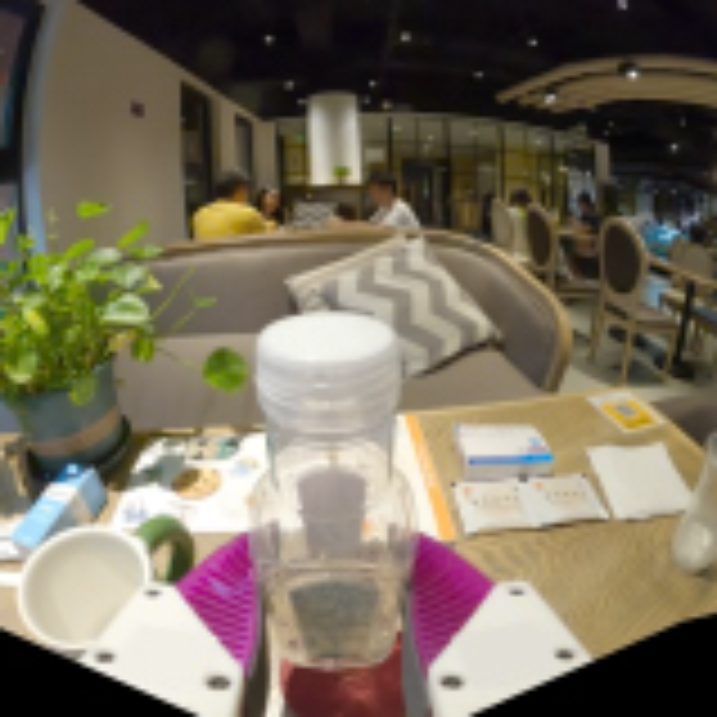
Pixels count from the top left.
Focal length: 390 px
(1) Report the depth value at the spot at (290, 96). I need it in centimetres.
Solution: 458.3 centimetres
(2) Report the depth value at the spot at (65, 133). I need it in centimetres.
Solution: 122.8 centimetres
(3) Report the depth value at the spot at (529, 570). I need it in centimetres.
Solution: 25.2 centimetres
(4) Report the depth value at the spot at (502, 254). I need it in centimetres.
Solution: 121.7 centimetres
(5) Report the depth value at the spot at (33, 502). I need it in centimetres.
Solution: 27.7 centimetres
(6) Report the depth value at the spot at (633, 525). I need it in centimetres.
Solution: 27.3 centimetres
